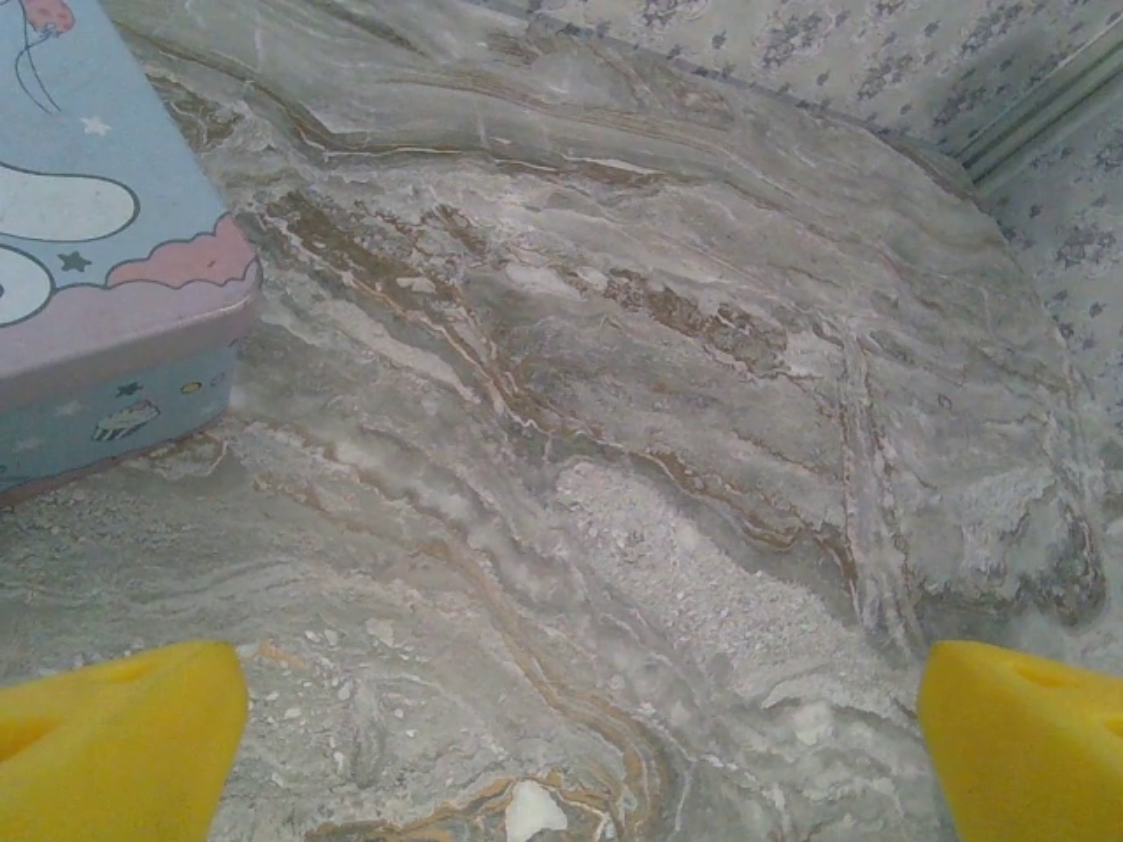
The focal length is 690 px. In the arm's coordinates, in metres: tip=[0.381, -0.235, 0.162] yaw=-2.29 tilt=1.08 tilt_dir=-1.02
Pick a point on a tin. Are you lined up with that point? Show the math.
Tin: pixel (97, 264)
Where the gripper would land if lowered vertically: (346, 769)
Offset right in the picture ~ -0.090 m
Offset up in the picture ~ 0.094 m
Picture right, in the arm's axes = (cos(yaw), sin(yaw)) = (cos(-2.29), sin(-2.29)) = (-0.659, -0.752)
Picture up, in the arm's axes = (-sin(yaw), cos(yaw)) = (0.752, -0.659)
Move = offset right * picture right + offset up * picture up = -0.090 * (-0.659, -0.752) + 0.094 * (0.752, -0.659) = (0.130, 0.006) m
Target = tip + move = (0.381, -0.235) + (0.130, 0.006) = (0.511, -0.229) m
Length of the move = sqrt(0.130**2 + 0.006**2) = 0.130 m
Lined up (within 0.02 m)? 0.130 >= 0.02, so no
